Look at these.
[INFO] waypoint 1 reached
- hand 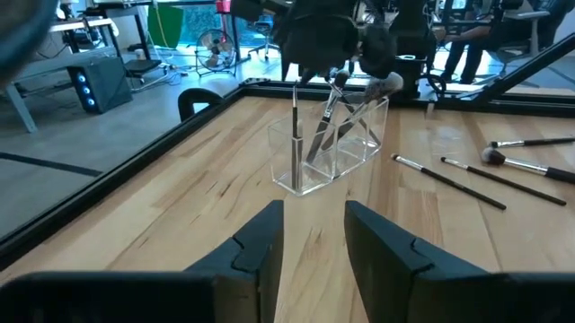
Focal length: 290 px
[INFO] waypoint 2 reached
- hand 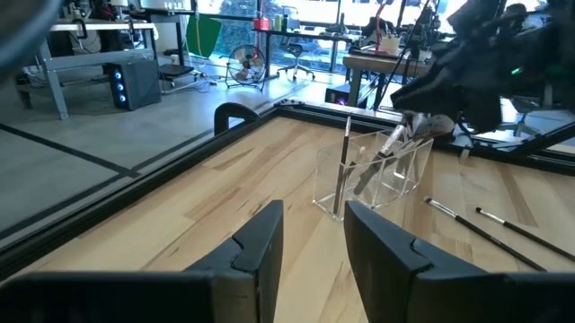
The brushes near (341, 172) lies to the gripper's right.
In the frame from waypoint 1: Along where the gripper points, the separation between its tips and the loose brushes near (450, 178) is 10 inches.
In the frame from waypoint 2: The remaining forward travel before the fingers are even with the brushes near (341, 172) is 9 inches.
